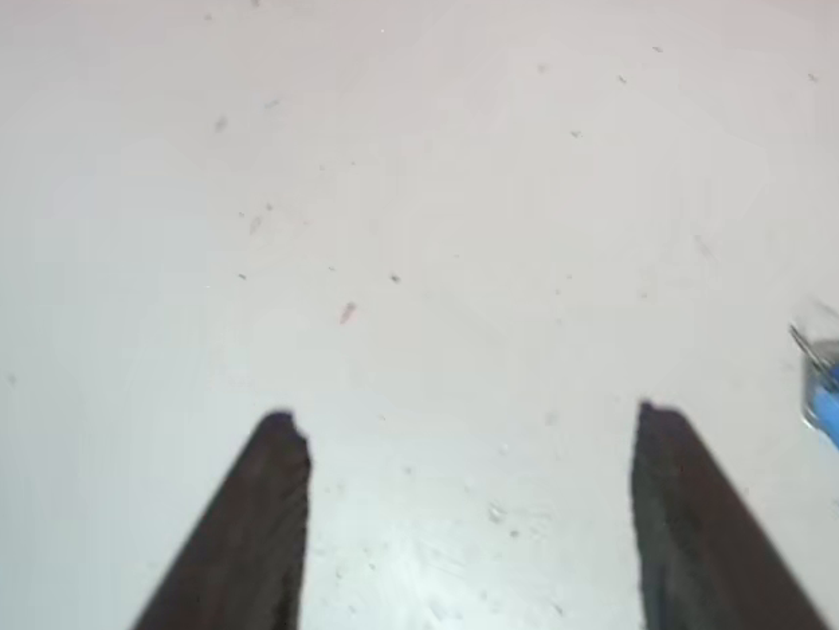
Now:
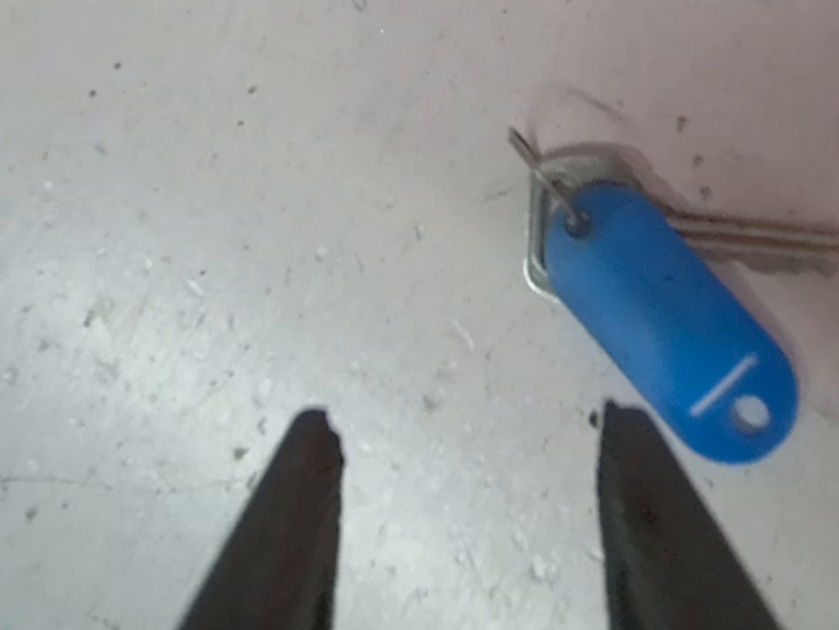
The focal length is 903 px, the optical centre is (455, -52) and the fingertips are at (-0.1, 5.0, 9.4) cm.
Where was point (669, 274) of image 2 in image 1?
out of view
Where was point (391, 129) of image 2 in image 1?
[722, 325]
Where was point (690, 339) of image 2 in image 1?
out of view
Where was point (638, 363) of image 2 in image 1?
out of view
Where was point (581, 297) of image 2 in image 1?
[835, 429]
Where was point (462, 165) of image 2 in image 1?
[762, 350]
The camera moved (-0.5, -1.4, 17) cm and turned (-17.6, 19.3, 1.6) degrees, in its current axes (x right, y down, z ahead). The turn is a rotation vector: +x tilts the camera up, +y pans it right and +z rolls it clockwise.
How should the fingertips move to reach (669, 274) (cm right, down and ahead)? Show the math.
Same point in image 1: out of view, so can't triangulate
Depth by eye ≈ 14.5 cm
Right of the camera ≈ 3.4 cm
Down from the camera ≈ 4.9 cm
From the fingertips = (right, down, depth) - fingertips = (3.4, 4.9, 14.5) - (-0.1, 5.0, 9.4) = (3.5, -0.1, 5.1) cm
If I closed now, would that point be between the fingertips? no
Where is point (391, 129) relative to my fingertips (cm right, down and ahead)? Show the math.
Same point in image 1: (722, 325)
Lens distortion: small, but non-square pixels can throw off triangulation
Depth by eye ≈ 16.6 cm
Right of the camera ≈ -1.2 cm
Down from the camera ≈ 3.1 cm
From the fingertips = (right, down, depth) - fingertips = (-1.2, 3.1, 16.6) - (-0.1, 5.0, 9.4) = (-1.1, -1.9, 7.2) cm
If I closed now, would that point be between the fingertips? no
